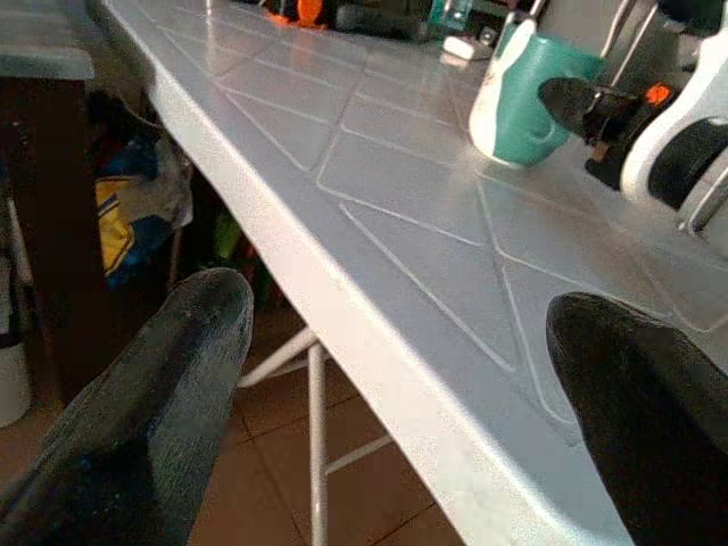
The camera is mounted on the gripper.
1. Give the 3D distance separating the point at (582, 278) and the point at (700, 232). Measure in centimeters. Tell me briefly.
The point at (582, 278) and the point at (700, 232) are 6.0 centimetres apart.
2. Compared to the point at (679, 486), how much farther from the lens is the point at (700, 232) (centimeters)? Tell me briefly.
Relative to the point at (679, 486), the point at (700, 232) is further back by 16.8 centimetres.
3. Compute the depth of the point at (582, 278) in camera coordinates. Measure in centimeters. Tell me briefly.
In camera coordinates, the point at (582, 278) has a depth of 26.1 centimetres.
4. Please report the distance between the lens and the point at (26, 242). Measure in centimeters. Tell me briefly.
Measured from the camera, the point at (26, 242) is 41.3 centimetres away.
5. Report the depth value at the point at (452, 206). Measure in centimeters. Tell me briefly.
The estimated depth of the point at (452, 206) from the camera is 29.1 centimetres.
6. From this vantage point, how far off is the point at (124, 40) (centimeters)? Tell me briefly.
In camera coordinates, the point at (124, 40) has a depth of 43.6 centimetres.
